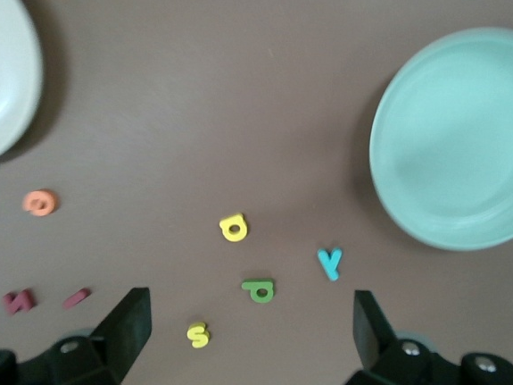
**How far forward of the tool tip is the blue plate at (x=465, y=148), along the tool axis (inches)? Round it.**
~7 in

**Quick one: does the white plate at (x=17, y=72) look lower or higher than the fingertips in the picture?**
higher

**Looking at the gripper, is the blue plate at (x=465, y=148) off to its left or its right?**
right

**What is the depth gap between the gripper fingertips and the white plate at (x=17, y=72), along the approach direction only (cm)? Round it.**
~17 cm

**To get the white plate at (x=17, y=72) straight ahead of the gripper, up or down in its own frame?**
up

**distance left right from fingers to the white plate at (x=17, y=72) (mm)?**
left: 226 mm

